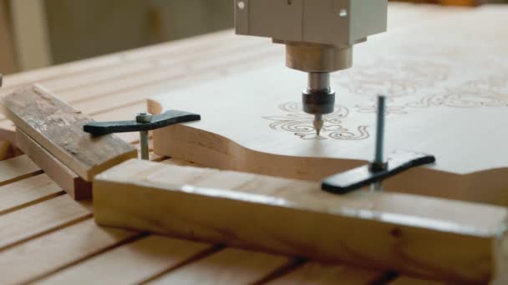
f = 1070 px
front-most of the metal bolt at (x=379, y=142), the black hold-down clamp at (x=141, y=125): The metal bolt.
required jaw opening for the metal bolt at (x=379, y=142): 0.7 cm.
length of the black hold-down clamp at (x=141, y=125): 12.0 cm.
